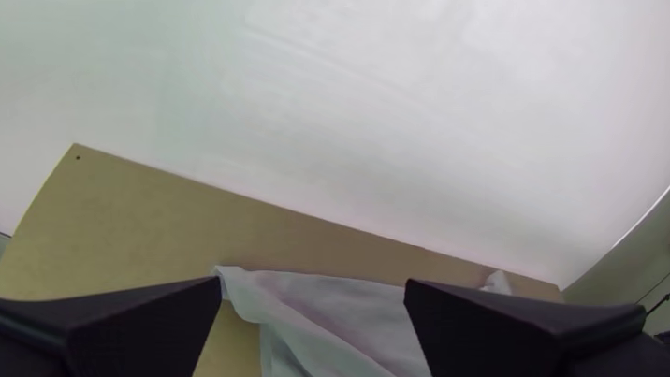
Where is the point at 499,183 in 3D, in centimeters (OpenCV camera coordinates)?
(29.6, -1.1, 53.1)

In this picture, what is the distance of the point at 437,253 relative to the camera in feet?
1.95

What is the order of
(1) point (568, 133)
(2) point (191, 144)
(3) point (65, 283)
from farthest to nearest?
1. (1) point (568, 133)
2. (2) point (191, 144)
3. (3) point (65, 283)

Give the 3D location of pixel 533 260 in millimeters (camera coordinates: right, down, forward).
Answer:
(550, 190, 753)

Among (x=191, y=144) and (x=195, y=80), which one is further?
(x=191, y=144)

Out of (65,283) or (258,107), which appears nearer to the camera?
(65,283)

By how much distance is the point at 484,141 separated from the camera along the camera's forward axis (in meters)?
0.46

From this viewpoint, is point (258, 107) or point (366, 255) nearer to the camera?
point (258, 107)

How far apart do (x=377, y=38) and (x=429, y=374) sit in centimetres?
43.7

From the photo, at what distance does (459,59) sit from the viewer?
1.198 ft

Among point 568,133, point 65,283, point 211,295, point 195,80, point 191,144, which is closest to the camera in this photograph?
point 211,295

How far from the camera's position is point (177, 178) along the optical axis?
0.41m

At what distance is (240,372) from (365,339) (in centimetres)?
16.9

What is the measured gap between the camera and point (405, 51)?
0.35 metres

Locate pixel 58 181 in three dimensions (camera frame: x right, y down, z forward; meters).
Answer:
(-0.354, -0.013, 0.304)

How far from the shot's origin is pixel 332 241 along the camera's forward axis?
18.97 inches

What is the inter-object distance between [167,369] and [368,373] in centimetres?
34.7

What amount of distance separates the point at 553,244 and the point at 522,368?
2.880ft

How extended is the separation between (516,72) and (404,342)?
1.342 feet

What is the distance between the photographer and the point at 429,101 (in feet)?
1.33

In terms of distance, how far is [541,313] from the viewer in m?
0.05

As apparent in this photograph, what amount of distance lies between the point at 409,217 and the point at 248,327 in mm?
340

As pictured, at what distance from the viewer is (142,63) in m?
0.31
